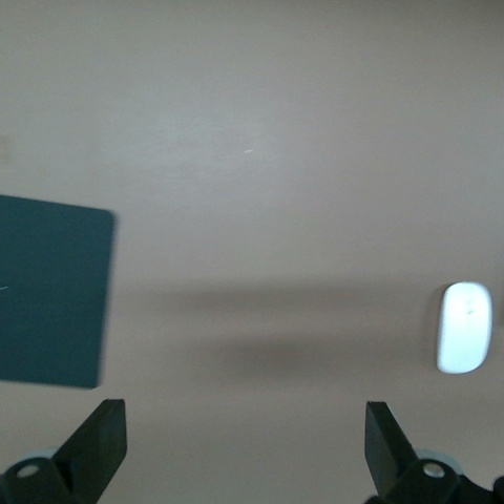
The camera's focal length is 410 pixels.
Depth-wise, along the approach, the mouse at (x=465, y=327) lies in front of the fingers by 13 inches.
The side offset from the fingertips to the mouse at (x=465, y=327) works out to 10 inches to the right.
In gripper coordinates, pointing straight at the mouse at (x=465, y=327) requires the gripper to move down.
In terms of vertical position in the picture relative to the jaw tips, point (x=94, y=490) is further down.
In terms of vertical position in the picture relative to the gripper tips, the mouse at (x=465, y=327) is further up.
